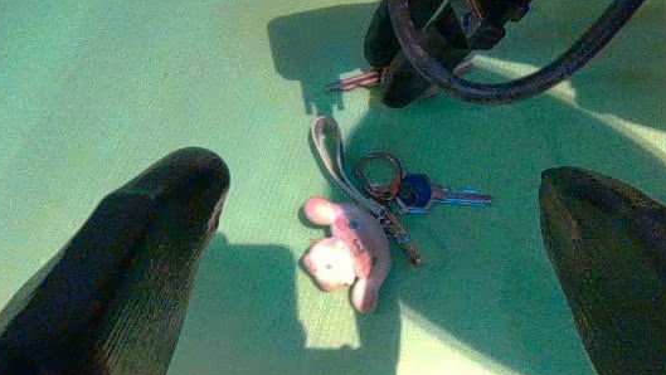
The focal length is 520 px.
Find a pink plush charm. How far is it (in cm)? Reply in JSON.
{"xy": [338, 257], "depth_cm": 22.1}
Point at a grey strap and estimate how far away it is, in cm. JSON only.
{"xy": [326, 146], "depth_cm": 25.7}
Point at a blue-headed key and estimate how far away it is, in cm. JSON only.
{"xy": [417, 195], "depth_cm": 24.1}
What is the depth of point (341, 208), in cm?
22.9
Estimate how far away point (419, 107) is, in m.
0.27
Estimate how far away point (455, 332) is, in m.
0.21
